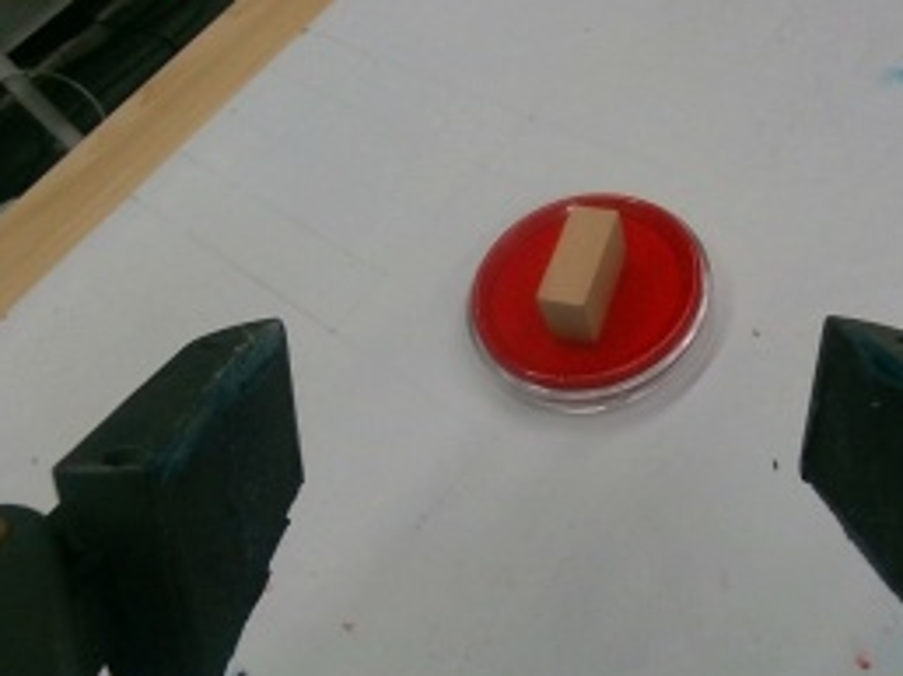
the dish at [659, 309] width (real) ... 79 millimetres
